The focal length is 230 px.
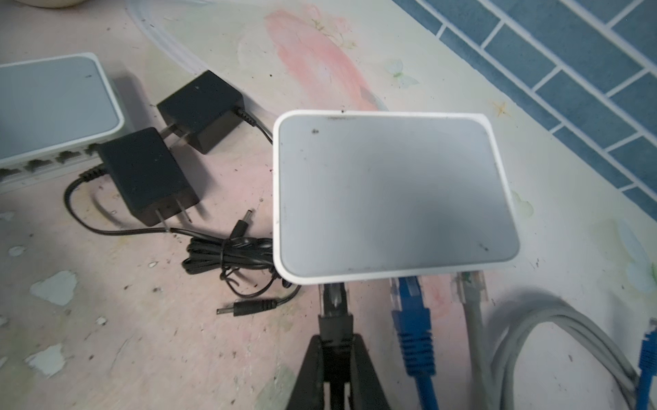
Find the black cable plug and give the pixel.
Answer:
(334,301)

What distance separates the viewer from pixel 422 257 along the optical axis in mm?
93

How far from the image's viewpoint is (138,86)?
191 mm

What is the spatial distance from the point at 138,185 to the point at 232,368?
0.392 ft

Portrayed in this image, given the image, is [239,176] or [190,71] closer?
[239,176]

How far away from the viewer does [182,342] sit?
139mm

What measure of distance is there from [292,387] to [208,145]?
0.173 meters

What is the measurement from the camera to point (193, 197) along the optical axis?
0.162 m

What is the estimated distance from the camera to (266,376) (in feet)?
0.471

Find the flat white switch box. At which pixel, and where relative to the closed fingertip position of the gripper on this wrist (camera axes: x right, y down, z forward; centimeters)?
(391, 195), offset (2.6, -5.8, 0.7)

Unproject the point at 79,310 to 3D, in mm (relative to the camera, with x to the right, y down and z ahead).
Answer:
(-147, 51, 133)

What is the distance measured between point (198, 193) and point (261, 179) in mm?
47

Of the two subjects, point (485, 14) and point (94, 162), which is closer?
point (94, 162)

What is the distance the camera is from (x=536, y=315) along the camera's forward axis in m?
0.196

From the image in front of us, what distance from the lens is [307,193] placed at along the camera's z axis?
0.095m

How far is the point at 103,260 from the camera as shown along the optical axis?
144 millimetres

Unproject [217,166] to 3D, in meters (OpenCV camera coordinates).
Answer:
(-0.093, -0.036, 0.184)

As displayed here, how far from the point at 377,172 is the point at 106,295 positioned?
0.172 meters

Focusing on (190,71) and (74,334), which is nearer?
(74,334)
